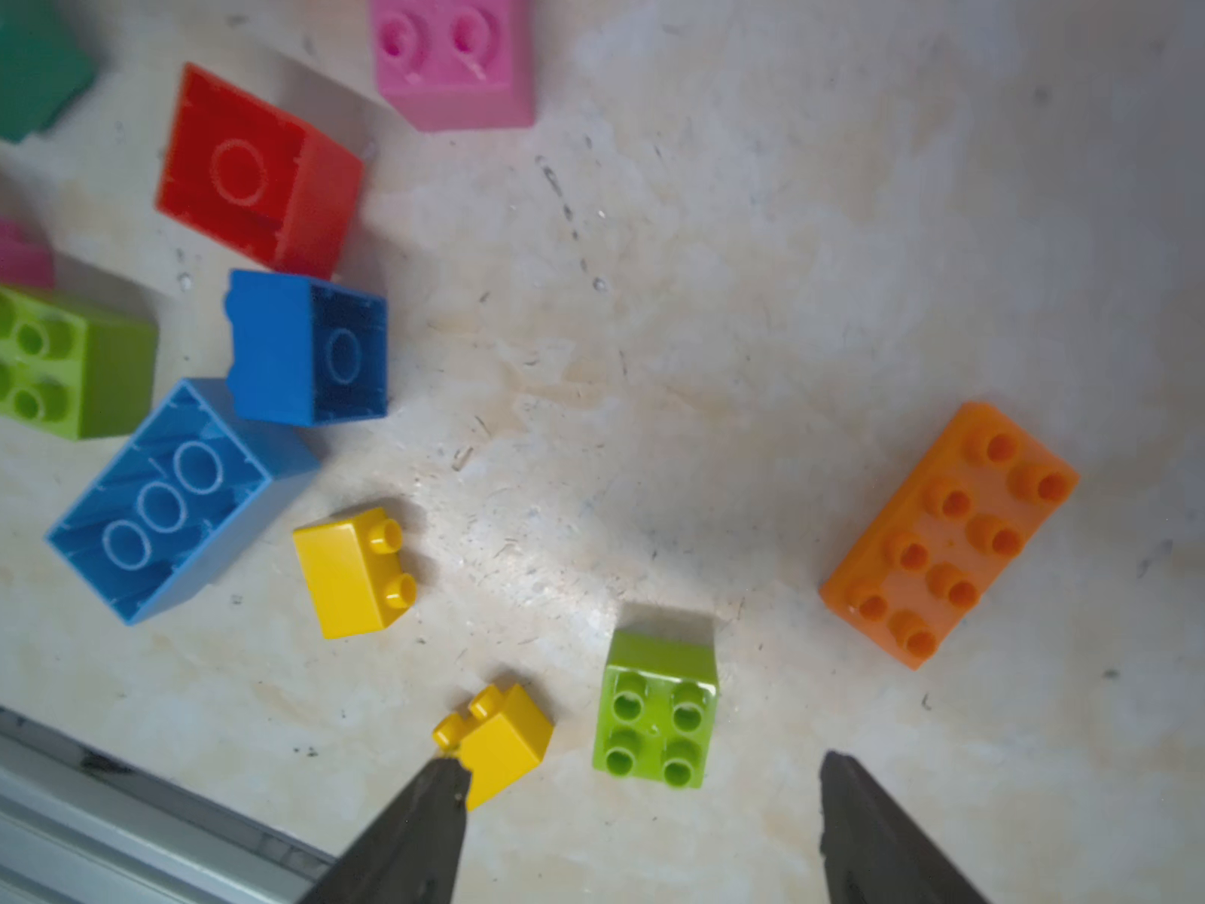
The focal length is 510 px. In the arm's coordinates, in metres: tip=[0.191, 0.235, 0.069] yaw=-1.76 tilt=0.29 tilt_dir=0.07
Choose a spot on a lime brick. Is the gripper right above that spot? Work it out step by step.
Lime brick: at (654, 708)
Spot straight below the gripper: (660, 643)
Gap right in the image ≈ -0.001 m
Gap up in the image ≈ -0.015 m
Image right, in the arm's axes = (cos(yaw), sin(yaw)) = (cos(-1.76), sin(-1.76)) = (-0.188, -0.982)
Image up, in the arm's axes = (-sin(yaw), cos(yaw)) = (0.982, -0.188)
Move = gap right × image right + gap up × image up = -0.001 × (-0.188, -0.982) + (-0.015) × (0.982, -0.188) = (-0.015, 0.004) m
Target = tip + move = (0.191, 0.235) + (-0.015, 0.004) = (0.176, 0.239) m
Length of the move = √((-0.015)² + 0.004²) = 0.016 m
Lined up (within 0.02 m)? 0.016 < 0.02, so yes
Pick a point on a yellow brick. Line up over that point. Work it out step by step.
Yellow brick: at (496, 741)
Spot straight below the gripper: (660, 643)
Gap right in the image ≈ -0.048 m
Gap up in the image ≈ -0.031 m
Image right, in the arm's axes = (cos(yaw), sin(yaw)) = (cos(-1.76), sin(-1.76)) = (-0.188, -0.982)
Image up, in the arm's axes = (-sin(yaw), cos(yaw)) = (0.982, -0.188)
Move = gap right × image right + gap up × image up = -0.048 × (-0.188, -0.982) + (-0.031) × (0.982, -0.188) = (-0.021, 0.053) m
Target = tip + move = (0.191, 0.235) + (-0.021, 0.053) = (0.170, 0.288) m
Length of the move = √((-0.021)² + 0.053²) = 0.057 m
Lined up before the move (within 0.02 m)? 0.057 ≥ 0.02, so no
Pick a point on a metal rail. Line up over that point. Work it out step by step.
Metal rail: at (49, 822)
Spot straight below the gripper: (660, 643)
Gap right in the image ≈ -0.224 m
Gap up in the image ≈ -0.083 m
Image right, in the arm's axes = (cos(yaw), sin(yaw)) = (cos(-1.76), sin(-1.76)) = (-0.188, -0.982)
Image up, in the arm's axes = (-sin(yaw), cos(yaw)) = (0.982, -0.188)
Move = gap right × image right + gap up × image up = -0.224 × (-0.188, -0.982) + (-0.083) × (0.982, -0.188) = (-0.039, 0.236) m
Target = tip + move = (0.191, 0.235) + (-0.039, 0.236) = (0.152, 0.471) m
Length of the move = √((-0.039)² + 0.236²) = 0.239 m
Lined up before the move (within 0.02 m)? 0.239 ≥ 0.02, so no
